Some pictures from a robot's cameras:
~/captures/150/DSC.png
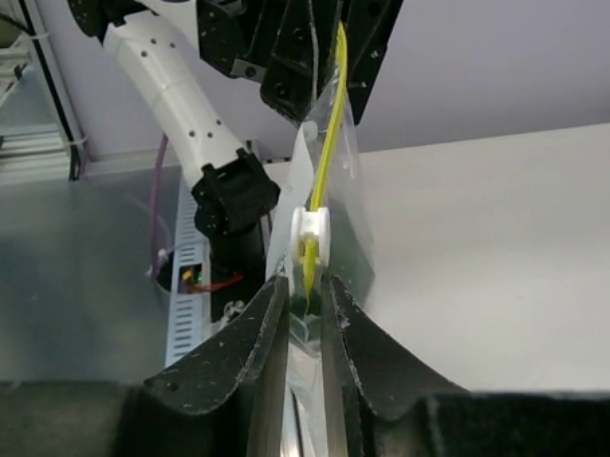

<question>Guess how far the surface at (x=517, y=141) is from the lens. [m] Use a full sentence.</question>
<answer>The range from the camera to the surface at (x=517, y=141) is 0.868 m.</answer>
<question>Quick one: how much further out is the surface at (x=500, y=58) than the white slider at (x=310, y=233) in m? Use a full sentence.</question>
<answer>The surface at (x=500, y=58) is more remote from the camera than the white slider at (x=310, y=233) by 0.714 m.</answer>
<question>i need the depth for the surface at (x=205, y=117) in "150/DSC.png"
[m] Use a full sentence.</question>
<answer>Relative to the camera, the surface at (x=205, y=117) in "150/DSC.png" sits at a depth of 0.573 m.</answer>
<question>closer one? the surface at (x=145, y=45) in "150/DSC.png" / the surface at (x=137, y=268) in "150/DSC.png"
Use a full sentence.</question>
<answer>Of the surface at (x=145, y=45) in "150/DSC.png" and the surface at (x=137, y=268) in "150/DSC.png", the camera is closer to the surface at (x=145, y=45) in "150/DSC.png".</answer>
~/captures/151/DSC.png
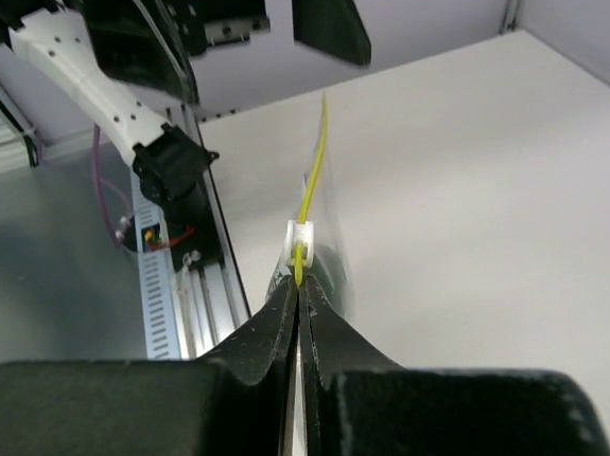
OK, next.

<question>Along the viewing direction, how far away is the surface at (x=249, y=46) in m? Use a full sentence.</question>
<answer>The camera sees the surface at (x=249, y=46) at a depth of 0.782 m.</answer>
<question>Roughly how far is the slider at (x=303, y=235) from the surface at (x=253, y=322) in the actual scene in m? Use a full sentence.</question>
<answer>The distance of the slider at (x=303, y=235) from the surface at (x=253, y=322) is about 0.059 m.</answer>
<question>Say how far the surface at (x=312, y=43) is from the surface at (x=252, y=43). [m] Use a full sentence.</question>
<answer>The distance separating the surface at (x=312, y=43) and the surface at (x=252, y=43) is roughly 0.606 m.</answer>
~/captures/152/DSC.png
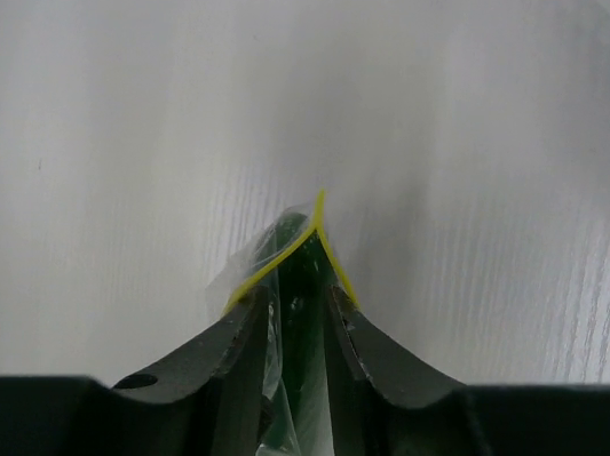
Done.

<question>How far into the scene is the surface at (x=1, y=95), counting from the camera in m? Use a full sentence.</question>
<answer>The estimated depth of the surface at (x=1, y=95) from the camera is 0.322 m.</answer>
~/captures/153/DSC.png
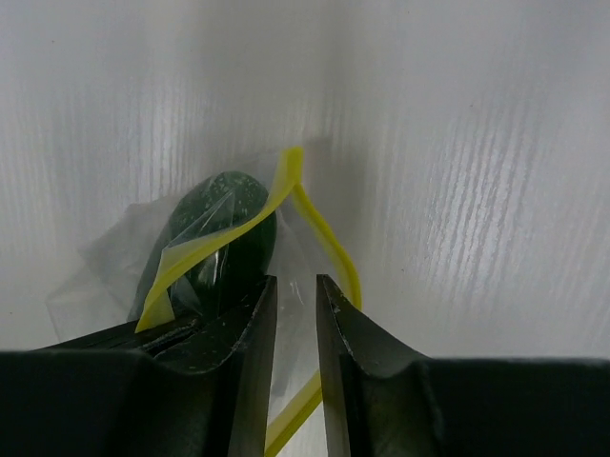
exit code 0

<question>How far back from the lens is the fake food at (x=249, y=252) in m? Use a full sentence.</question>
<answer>Measured from the camera, the fake food at (x=249, y=252) is 0.137 m away.</answer>
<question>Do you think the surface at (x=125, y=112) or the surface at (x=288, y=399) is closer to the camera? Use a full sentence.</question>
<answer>Looking at the surface at (x=125, y=112) and the surface at (x=288, y=399), the camera sits closer to the surface at (x=125, y=112).</answer>
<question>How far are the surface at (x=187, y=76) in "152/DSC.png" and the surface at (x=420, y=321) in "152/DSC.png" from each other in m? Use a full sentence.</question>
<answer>The Euclidean distance from the surface at (x=187, y=76) in "152/DSC.png" to the surface at (x=420, y=321) in "152/DSC.png" measures 0.188 m.</answer>
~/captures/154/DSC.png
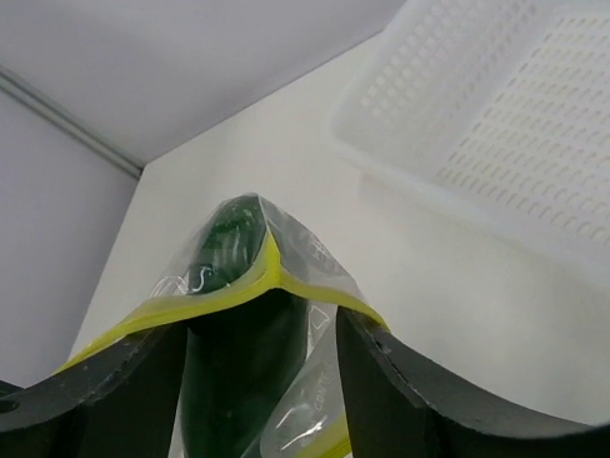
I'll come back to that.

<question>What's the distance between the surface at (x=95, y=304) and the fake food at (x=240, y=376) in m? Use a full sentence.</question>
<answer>In the real scene, the surface at (x=95, y=304) and the fake food at (x=240, y=376) are separated by 0.718 m, point to point.</answer>
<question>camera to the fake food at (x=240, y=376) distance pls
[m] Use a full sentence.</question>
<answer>The z-distance from the camera to the fake food at (x=240, y=376) is 0.143 m.</answer>
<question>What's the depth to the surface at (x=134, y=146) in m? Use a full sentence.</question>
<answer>Looking through the camera, the surface at (x=134, y=146) is about 0.954 m away.</answer>
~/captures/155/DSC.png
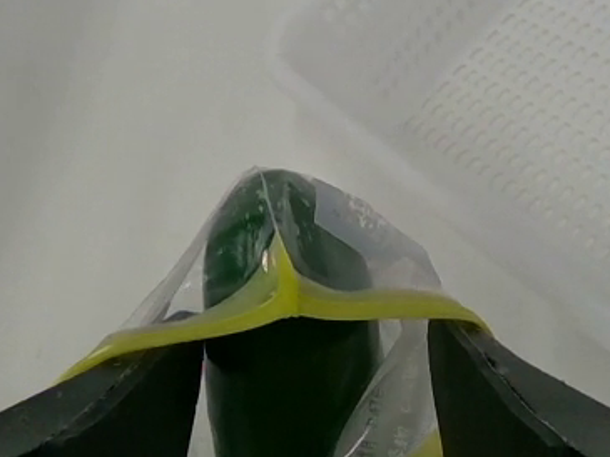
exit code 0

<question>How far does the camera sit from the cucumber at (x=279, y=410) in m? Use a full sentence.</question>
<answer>The camera sees the cucumber at (x=279, y=410) at a depth of 0.132 m.</answer>
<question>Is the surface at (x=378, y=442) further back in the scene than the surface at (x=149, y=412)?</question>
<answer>yes</answer>
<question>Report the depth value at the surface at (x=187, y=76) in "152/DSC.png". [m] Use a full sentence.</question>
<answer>The distance from the camera to the surface at (x=187, y=76) in "152/DSC.png" is 0.261 m.</answer>
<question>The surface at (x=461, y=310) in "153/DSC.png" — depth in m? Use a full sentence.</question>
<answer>The surface at (x=461, y=310) in "153/DSC.png" has a depth from the camera of 0.153 m.</answer>
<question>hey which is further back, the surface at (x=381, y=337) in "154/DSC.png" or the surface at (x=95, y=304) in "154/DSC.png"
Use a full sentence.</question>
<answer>Between the surface at (x=381, y=337) in "154/DSC.png" and the surface at (x=95, y=304) in "154/DSC.png", the one lying at greater depth is the surface at (x=95, y=304) in "154/DSC.png".</answer>
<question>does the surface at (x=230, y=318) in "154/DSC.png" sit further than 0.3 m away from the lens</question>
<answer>no</answer>
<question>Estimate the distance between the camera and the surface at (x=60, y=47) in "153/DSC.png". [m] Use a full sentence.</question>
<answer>The distance between the camera and the surface at (x=60, y=47) in "153/DSC.png" comes out to 0.154 m.</answer>
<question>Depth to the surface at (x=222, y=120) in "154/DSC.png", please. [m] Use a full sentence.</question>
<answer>The estimated depth of the surface at (x=222, y=120) in "154/DSC.png" from the camera is 0.856 m.</answer>
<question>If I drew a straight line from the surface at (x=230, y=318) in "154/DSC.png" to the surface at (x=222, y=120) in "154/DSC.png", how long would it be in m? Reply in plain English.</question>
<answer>Straight-line distance, the surface at (x=230, y=318) in "154/DSC.png" to the surface at (x=222, y=120) in "154/DSC.png": 0.760 m.</answer>
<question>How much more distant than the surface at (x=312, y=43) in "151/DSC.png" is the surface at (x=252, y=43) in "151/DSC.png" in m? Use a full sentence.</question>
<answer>Subtracting the depth of the surface at (x=312, y=43) in "151/DSC.png" from that of the surface at (x=252, y=43) in "151/DSC.png" gives 0.545 m.</answer>
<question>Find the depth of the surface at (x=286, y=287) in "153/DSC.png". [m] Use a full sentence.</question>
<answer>The estimated depth of the surface at (x=286, y=287) in "153/DSC.png" from the camera is 0.163 m.</answer>
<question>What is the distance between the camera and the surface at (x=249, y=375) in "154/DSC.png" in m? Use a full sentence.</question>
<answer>The camera is separated from the surface at (x=249, y=375) in "154/DSC.png" by 0.143 m.</answer>
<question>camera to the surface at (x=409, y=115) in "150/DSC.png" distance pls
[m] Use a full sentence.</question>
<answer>Relative to the camera, the surface at (x=409, y=115) in "150/DSC.png" sits at a depth of 0.924 m.</answer>
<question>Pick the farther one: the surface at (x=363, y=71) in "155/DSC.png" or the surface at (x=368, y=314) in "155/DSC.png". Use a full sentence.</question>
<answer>Of the two, the surface at (x=363, y=71) in "155/DSC.png" and the surface at (x=368, y=314) in "155/DSC.png", the farther is the surface at (x=363, y=71) in "155/DSC.png".</answer>
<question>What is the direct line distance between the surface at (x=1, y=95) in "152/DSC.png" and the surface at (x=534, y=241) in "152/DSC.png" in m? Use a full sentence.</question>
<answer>The real-world distance between the surface at (x=1, y=95) in "152/DSC.png" and the surface at (x=534, y=241) in "152/DSC.png" is approximately 0.359 m.</answer>
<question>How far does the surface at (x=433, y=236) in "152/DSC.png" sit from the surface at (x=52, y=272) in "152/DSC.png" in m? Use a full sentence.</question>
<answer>The distance of the surface at (x=52, y=272) in "152/DSC.png" from the surface at (x=433, y=236) in "152/DSC.png" is about 0.258 m.</answer>
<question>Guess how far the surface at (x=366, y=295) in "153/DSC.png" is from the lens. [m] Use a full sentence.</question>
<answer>The camera depth at the surface at (x=366, y=295) in "153/DSC.png" is 0.159 m.</answer>
